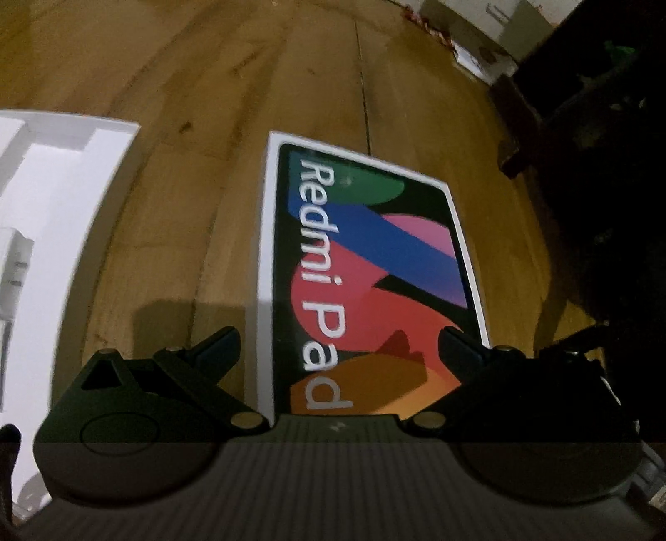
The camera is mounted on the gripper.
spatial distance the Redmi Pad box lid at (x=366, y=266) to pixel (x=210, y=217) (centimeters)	11.5
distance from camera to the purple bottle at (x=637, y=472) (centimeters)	no purple bottle in this image
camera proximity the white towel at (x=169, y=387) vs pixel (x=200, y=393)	not in this picture
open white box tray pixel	(x=70, y=232)
